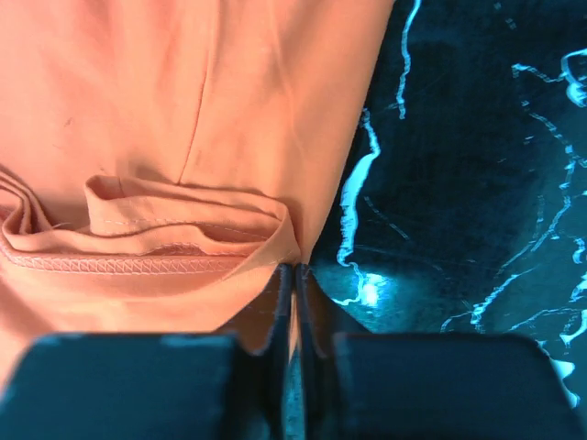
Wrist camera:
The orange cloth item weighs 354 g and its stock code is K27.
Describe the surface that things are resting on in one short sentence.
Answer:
It is a dark, glossy surface with pale, marble-like veins.
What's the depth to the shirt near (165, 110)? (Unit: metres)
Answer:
0.137
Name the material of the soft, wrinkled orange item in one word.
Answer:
Fabric
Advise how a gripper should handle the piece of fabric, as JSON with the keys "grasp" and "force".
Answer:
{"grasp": "pinch a raised fold or edge", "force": "light but firm enough not to slip"}
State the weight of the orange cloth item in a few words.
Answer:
354 g
